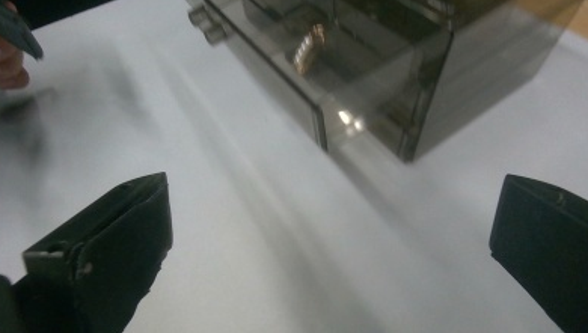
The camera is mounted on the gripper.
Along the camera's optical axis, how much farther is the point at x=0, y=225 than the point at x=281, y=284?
1.7 inches
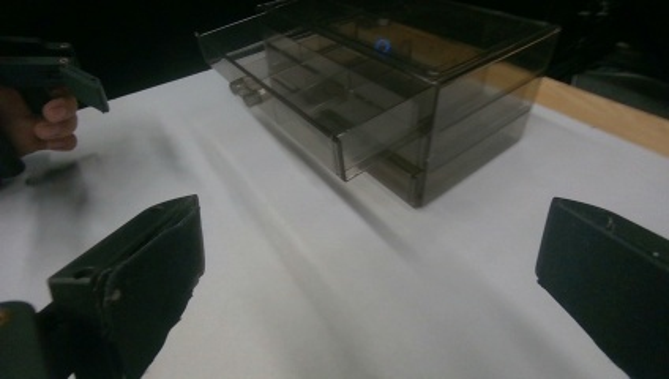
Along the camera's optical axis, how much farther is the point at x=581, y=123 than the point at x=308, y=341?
5.1 inches
